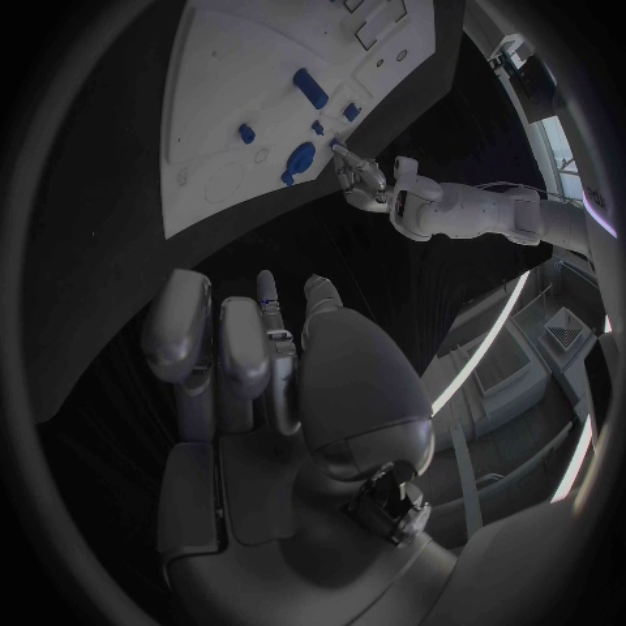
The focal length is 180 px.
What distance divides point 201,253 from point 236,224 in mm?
88

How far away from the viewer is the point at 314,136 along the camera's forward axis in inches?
9.96

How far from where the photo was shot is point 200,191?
0.18 metres

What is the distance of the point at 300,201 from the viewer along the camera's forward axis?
0.51 m

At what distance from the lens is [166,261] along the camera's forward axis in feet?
0.76

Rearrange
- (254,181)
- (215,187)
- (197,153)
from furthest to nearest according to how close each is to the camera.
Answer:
(254,181) > (215,187) > (197,153)

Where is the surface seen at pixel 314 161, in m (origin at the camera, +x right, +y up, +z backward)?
(0.013, 0.271, -0.339)

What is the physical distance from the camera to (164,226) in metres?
0.17

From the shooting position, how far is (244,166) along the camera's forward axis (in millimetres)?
204

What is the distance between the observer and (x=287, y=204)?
45.3cm

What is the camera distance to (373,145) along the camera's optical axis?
1.590 ft

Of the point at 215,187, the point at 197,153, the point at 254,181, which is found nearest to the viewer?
the point at 197,153

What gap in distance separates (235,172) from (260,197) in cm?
12.2

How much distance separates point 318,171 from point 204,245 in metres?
0.31

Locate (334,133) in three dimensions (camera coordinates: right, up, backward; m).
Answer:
(0.050, 0.282, -0.277)

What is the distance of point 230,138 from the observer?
0.440 feet

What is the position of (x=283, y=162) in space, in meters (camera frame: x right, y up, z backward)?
(-0.045, 0.212, -0.266)

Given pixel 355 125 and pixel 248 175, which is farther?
pixel 355 125

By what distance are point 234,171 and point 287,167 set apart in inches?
4.61

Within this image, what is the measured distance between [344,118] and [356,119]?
68 millimetres

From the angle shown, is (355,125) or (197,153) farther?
(355,125)

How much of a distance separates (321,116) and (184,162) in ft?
0.70
